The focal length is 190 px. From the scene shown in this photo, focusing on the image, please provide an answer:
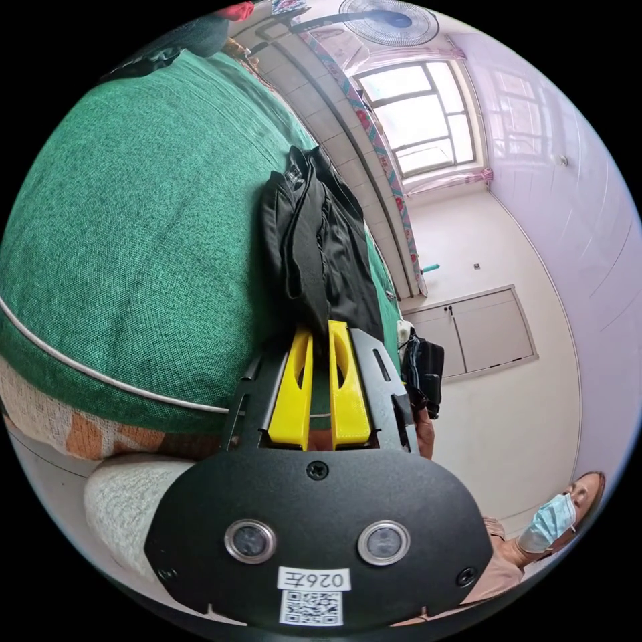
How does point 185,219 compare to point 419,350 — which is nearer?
point 185,219

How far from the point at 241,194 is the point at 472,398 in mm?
3014

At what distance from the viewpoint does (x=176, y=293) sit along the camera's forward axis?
0.324 ft

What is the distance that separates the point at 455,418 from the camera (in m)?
2.030

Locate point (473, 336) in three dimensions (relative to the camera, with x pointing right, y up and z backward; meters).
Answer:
(2.180, -0.122, -2.257)

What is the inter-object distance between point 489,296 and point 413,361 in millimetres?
2507

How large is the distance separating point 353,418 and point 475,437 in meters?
2.969

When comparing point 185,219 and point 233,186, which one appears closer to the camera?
point 185,219

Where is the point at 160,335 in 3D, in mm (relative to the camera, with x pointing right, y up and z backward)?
(-95, -4, -85)

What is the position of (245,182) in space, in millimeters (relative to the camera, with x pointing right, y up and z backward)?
(-95, 174, -176)

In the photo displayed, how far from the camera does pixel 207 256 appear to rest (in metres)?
0.124

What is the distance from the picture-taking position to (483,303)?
7.384ft

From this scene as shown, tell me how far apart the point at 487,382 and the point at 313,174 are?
2992 millimetres

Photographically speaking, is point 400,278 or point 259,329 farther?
point 400,278

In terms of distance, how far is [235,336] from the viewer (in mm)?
135

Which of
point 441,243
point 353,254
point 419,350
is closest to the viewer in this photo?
point 353,254

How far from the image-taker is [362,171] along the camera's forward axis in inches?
47.55

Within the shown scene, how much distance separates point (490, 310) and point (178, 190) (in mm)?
3335

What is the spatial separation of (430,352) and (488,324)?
221.4cm

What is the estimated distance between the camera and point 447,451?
188.6 centimetres

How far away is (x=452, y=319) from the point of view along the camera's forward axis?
8.084ft

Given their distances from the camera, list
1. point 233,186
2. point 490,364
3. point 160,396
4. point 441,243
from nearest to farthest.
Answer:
point 160,396, point 233,186, point 490,364, point 441,243

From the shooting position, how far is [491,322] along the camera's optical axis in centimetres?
214.1
